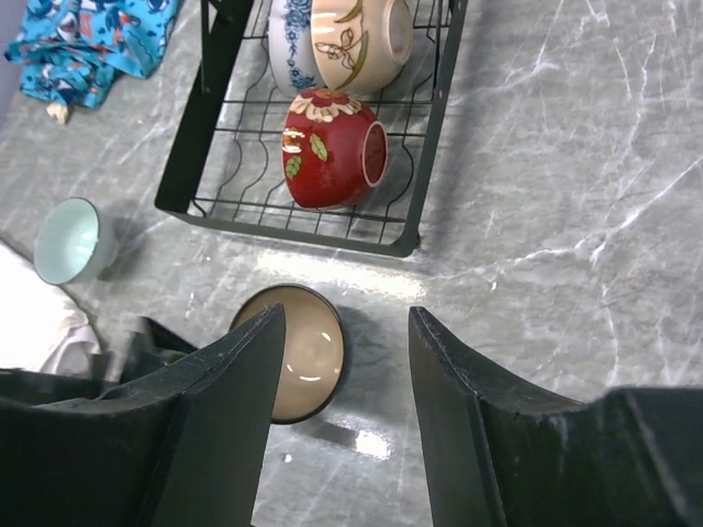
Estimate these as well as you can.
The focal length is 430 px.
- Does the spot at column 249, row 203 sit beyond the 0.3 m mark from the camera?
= Yep
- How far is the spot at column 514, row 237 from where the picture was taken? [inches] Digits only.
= 16
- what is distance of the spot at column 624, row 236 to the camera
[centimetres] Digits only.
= 37
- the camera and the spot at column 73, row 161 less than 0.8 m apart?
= Yep
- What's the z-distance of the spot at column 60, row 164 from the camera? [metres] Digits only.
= 0.66
